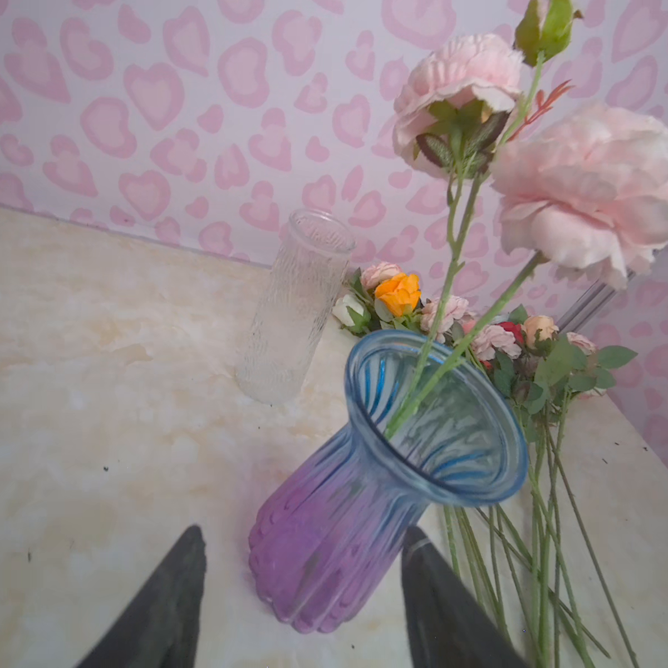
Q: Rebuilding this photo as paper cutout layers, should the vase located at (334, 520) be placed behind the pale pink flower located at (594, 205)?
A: yes
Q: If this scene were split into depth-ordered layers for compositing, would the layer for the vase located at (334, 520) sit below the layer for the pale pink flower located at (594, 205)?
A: yes
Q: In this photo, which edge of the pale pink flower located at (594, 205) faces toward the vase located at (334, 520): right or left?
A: left
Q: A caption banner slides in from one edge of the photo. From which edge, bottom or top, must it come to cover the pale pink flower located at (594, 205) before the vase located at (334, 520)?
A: top
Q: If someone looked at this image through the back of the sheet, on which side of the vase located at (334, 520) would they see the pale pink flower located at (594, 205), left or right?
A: left
